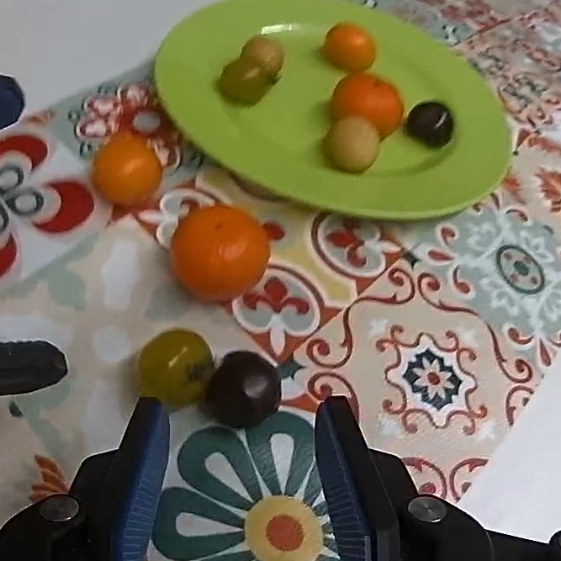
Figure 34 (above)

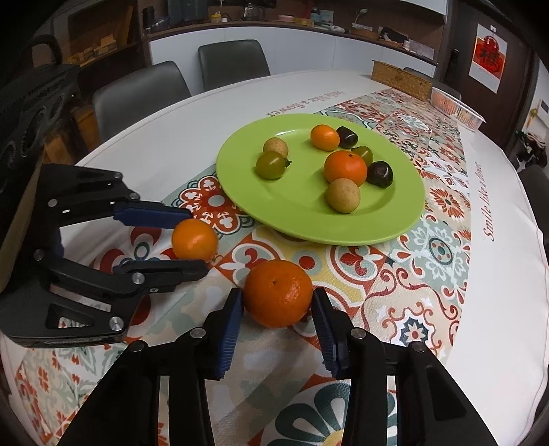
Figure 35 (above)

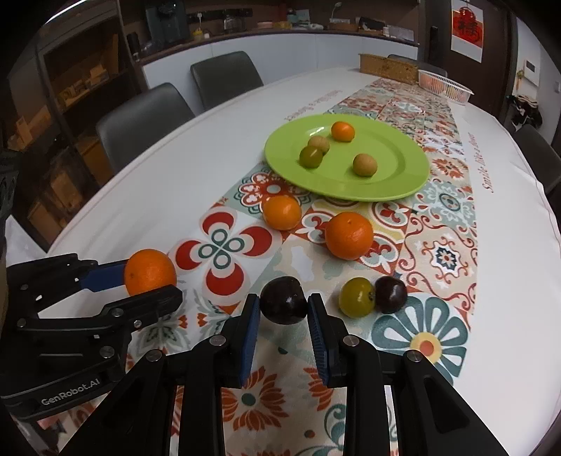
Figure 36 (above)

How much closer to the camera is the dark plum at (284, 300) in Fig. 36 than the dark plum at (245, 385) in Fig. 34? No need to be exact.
0.07 m
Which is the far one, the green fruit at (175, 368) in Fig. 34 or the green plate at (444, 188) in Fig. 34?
The green plate
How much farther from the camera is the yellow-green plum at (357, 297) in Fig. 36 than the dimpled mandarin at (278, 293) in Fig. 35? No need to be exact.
0.03 m
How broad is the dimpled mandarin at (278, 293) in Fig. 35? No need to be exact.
0.04 m
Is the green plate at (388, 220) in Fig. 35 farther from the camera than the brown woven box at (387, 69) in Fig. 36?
Nope
